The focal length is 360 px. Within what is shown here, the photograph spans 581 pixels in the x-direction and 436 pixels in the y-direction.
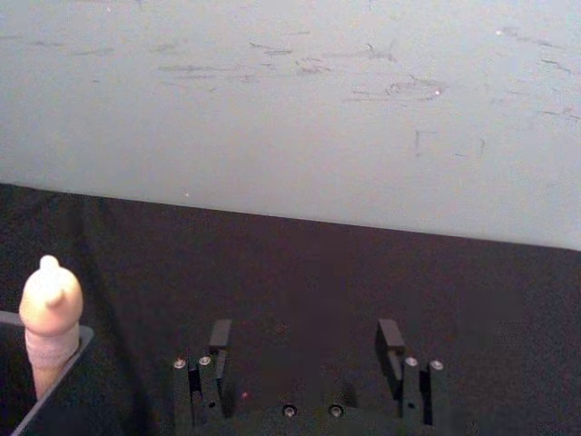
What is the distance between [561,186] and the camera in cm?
35.8

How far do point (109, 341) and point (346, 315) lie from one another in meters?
0.190

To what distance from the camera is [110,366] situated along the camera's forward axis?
256 millimetres

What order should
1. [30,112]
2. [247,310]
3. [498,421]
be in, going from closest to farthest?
[498,421]
[247,310]
[30,112]

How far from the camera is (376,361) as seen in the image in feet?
0.875

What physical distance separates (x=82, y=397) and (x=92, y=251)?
263mm

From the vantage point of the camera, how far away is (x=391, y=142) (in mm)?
360

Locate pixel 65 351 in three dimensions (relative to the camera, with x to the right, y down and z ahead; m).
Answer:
(-0.075, 0.045, 0.119)

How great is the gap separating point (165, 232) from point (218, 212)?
0.066 meters

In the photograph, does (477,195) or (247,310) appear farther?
(477,195)

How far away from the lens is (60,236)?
0.379 meters

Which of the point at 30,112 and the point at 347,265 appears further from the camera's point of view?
the point at 30,112

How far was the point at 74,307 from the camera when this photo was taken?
0.114 metres

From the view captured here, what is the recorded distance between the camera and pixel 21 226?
39.3cm

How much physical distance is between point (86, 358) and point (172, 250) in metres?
0.241

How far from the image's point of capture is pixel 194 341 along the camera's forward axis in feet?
0.909

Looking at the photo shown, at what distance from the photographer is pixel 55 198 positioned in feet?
1.443

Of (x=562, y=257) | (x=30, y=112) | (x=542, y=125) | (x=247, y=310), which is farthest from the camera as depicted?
(x=30, y=112)

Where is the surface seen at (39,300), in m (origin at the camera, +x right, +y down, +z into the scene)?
(-0.074, 0.024, 0.106)

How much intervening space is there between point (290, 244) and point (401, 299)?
0.406 ft

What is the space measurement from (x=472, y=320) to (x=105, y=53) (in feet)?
1.399

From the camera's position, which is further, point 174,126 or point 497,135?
point 174,126

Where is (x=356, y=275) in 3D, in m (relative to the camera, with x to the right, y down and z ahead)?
(0.065, 0.055, 0.343)
